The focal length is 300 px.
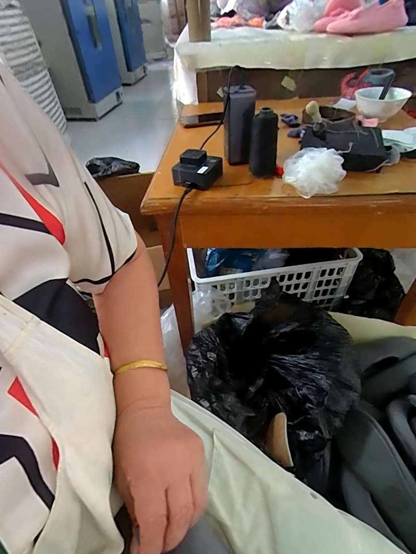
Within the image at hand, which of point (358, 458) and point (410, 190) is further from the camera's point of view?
point (358, 458)

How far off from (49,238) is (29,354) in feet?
0.246

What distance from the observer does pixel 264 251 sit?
0.903 meters

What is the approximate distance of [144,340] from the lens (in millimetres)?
342

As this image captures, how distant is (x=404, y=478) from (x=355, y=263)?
1.698ft

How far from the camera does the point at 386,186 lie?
0.512 m

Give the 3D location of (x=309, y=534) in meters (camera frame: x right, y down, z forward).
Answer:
(0.095, 0.242, 0.281)

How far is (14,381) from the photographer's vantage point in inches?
7.30

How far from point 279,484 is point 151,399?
0.165 meters

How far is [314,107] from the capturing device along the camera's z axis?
1.997 feet

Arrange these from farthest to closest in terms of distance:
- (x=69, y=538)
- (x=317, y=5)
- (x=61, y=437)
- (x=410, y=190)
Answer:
(x=317, y=5), (x=410, y=190), (x=69, y=538), (x=61, y=437)

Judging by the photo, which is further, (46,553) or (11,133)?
(46,553)

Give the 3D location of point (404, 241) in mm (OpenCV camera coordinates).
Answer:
(370, -66, 564)

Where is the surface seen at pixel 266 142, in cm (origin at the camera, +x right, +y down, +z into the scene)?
(10.9, -25.0, 55.4)

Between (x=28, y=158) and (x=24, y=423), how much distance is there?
0.565 feet

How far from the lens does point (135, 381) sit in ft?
1.042

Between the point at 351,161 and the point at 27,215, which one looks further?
the point at 351,161

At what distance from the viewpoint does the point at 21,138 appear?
0.640ft

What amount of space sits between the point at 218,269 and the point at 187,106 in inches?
23.70

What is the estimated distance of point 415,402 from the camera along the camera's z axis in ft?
2.100

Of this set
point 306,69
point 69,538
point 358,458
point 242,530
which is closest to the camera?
point 69,538

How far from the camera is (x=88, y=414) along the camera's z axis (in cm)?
22.9

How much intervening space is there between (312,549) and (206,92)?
1129mm
